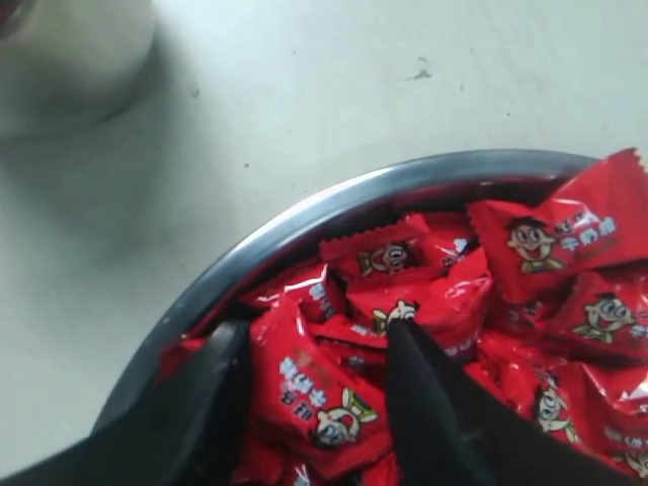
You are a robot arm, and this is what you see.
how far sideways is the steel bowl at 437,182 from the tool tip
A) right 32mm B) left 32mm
A) right 32mm
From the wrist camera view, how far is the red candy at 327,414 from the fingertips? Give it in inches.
0.5in
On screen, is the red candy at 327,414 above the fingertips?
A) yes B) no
B) no
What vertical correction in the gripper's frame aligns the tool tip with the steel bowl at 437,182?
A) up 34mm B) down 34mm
A) up 34mm
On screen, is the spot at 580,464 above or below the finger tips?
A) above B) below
B) below
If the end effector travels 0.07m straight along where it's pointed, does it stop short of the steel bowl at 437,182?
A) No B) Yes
A) No
